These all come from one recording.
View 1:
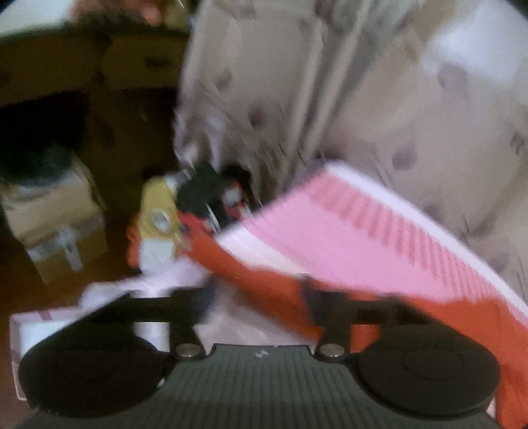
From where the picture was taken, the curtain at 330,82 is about 18 inches away.
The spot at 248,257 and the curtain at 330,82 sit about 17 inches from each other.
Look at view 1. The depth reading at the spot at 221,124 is 28 inches.
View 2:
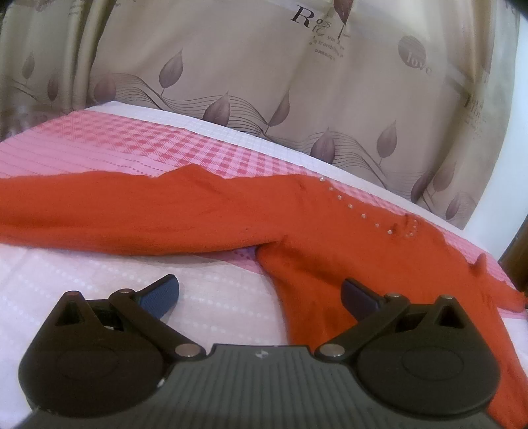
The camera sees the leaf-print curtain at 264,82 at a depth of 18 inches.
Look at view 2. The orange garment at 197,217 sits 8 inches from the camera.
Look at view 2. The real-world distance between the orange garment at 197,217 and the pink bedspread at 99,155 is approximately 7 inches.
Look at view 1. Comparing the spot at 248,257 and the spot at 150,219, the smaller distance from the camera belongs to the spot at 248,257.
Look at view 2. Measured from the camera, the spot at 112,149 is 11 inches away.
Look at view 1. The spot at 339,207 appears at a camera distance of 15 inches.
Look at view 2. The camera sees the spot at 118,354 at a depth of 2 inches.
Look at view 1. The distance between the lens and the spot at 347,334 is 3 inches.
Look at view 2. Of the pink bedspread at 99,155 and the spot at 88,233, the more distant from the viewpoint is the pink bedspread at 99,155.
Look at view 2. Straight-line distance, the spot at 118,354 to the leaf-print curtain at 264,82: 20 inches.
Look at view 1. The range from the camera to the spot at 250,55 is 22 inches.
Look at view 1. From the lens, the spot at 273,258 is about 9 inches away.
